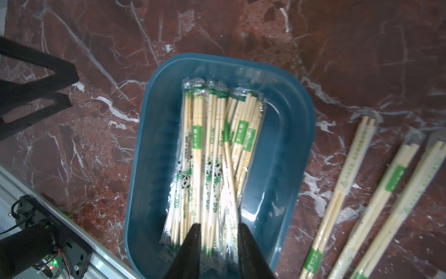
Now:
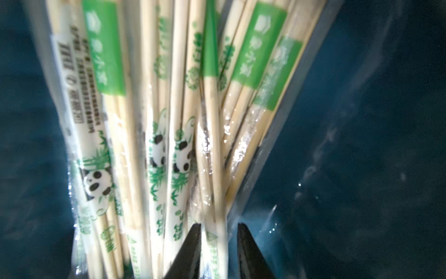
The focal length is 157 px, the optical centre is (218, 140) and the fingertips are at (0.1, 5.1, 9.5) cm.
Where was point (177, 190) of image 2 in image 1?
[215, 184]
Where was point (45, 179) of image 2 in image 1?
[160, 185]
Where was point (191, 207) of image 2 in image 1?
[221, 194]
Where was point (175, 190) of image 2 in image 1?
[214, 184]
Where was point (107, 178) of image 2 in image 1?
[188, 180]
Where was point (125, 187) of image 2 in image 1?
[195, 184]
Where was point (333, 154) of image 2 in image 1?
[276, 168]
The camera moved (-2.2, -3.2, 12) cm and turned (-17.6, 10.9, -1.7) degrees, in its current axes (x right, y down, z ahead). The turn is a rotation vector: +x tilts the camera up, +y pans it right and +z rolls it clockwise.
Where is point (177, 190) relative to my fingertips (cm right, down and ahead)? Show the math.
Same point in image 1: (215, 184)
Lens distortion: small
Without the rotation = (215, 184) rotated by (17.6, -10.9, 1.7) degrees = (185, 134)
Parallax in y = 134 - 190 = -56 px
Pixels from centre = 134 - 140 = -6 px
Depth = (focal length · move down - pixels from centre · move ahead) / parallax = (157 · (-3.2) - (-6) · 12) / (-56) = (-502.4 - (-72)) / (-56) = -430.4 / (-56) = 7.7 cm
Right of the camera = (x - centre x) · depth / focal length = (177 - 218) · 7.7 / 157 = -2.0 cm
Down from the camera = (y - centre y) · depth / focal length = (190 - 140) · 7.7 / 157 = 2.5 cm
From the fingertips = (right, down, depth) - fingertips = (-2.0, 2.5, 7.7) - (0.1, 5.1, 9.5) = (-2.1, -2.6, -1.8) cm
Is that point where the fingertips would close? no
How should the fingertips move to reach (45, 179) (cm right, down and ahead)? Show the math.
Same point in image 1: (160, 185)
Lens distortion: small
Without the rotation = (160, 185) rotated by (17.6, -10.9, 1.7) degrees = (125, 135)
Parallax in x = 125 - 45 = 80 px
Pixels from centre = 125 - 218 = -93 px
Depth = (focal length · move right - pixels from centre · move ahead) / parallax = (157 · (-2.2) - (-93) · 12) / 80 = (-345.4 - (-1116)) / 80 = 770.6 / 80 = 9.6 cm
Right of the camera = (x - centre x) · depth / focal length = (45 - 218) · 9.6 / 157 = -10.6 cm
Down from the camera = (y - centre y) · depth / focal length = (179 - 140) · 9.6 / 157 = 2.4 cm
From the fingertips = (right, down, depth) - fingertips = (-10.6, 2.4, 9.6) - (0.1, 5.1, 9.5) = (-10.7, -2.7, 0.1) cm
Is that point where the fingertips would close? no
